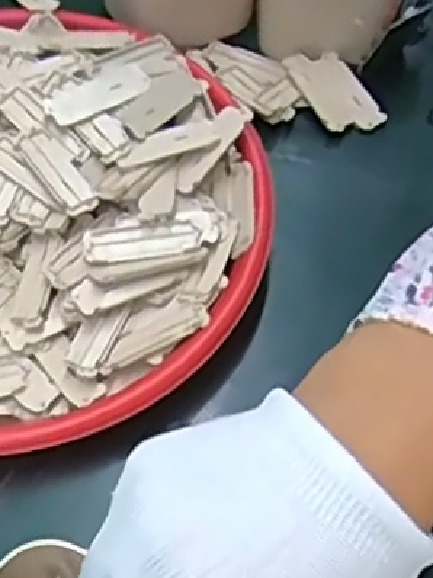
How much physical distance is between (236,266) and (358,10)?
0.19 meters

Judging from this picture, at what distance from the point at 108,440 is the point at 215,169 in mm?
165

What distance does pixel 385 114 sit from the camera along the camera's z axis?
0.53 m

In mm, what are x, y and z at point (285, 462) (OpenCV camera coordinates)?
(20, 51, 245)

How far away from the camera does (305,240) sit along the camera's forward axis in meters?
0.49

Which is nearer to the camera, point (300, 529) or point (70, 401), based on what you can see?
point (300, 529)

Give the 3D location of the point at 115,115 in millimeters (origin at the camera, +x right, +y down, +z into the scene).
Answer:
(-55, -93, 460)

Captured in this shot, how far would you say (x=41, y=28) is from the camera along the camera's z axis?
515mm

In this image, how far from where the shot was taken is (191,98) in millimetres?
493

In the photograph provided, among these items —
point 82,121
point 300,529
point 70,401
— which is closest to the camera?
point 300,529

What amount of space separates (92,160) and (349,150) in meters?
0.17

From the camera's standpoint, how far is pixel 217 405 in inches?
17.01

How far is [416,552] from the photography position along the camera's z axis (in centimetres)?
24.4

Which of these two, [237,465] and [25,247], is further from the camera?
[25,247]

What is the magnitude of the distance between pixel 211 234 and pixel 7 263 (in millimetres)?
108

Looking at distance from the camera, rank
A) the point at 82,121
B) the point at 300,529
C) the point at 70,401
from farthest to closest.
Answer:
the point at 82,121 > the point at 70,401 > the point at 300,529

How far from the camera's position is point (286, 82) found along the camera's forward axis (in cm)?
53.6

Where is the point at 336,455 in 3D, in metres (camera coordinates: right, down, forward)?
(0.034, 0.048, 0.244)

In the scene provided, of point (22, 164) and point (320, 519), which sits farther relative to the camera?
point (22, 164)

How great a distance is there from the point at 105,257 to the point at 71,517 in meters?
0.13

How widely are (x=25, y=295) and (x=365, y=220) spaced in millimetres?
205

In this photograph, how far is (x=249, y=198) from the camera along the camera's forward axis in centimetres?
46.3

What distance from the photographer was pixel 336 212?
506 millimetres
